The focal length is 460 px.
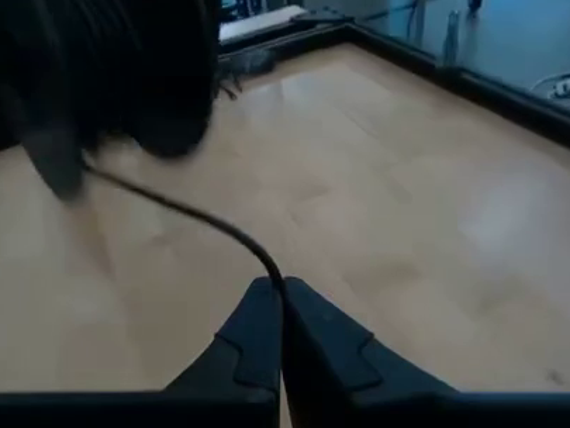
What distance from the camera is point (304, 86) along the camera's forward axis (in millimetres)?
493

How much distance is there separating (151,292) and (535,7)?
124.30 inches

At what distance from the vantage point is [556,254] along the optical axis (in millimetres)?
289

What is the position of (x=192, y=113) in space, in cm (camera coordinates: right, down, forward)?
(-2.2, -2.3, 10.4)

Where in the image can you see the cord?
[220,225]

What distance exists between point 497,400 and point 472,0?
3439 mm

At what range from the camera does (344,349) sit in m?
0.07

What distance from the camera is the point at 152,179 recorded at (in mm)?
386

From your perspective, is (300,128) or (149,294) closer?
(149,294)

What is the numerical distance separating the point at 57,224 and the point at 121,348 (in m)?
0.15

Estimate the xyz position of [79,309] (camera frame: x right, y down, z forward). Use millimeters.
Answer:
(-133, 61, 281)

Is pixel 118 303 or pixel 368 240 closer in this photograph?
pixel 118 303

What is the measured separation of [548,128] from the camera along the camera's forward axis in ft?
1.24

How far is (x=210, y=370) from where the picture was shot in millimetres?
62

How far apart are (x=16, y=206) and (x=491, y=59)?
7.965ft

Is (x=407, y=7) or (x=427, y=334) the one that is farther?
(x=407, y=7)

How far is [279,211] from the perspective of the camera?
1.116ft

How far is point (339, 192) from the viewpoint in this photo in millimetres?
352
